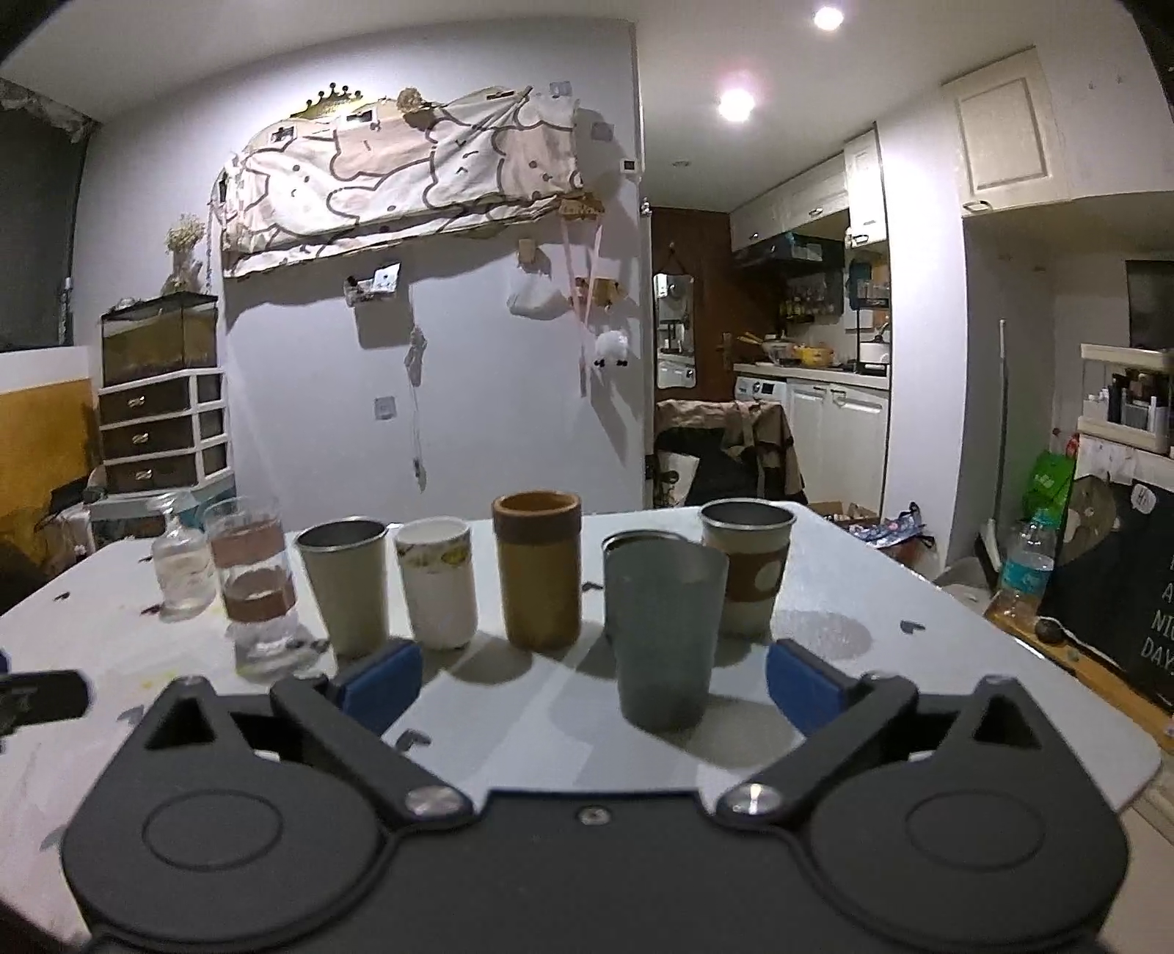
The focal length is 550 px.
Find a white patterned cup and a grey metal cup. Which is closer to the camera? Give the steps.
White patterned cup: pixel (437, 579), depth: about 40.9 cm
Grey metal cup: pixel (666, 637), depth: about 31.2 cm
Compare the depths: 31.2 < 40.9
Closer to the camera: grey metal cup
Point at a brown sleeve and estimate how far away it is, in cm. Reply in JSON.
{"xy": [748, 569], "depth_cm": 42.0}
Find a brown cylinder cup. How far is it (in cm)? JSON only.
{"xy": [537, 579], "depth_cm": 42.3}
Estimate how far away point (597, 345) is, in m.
1.288
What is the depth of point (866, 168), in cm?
168.9
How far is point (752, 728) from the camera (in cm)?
33.0
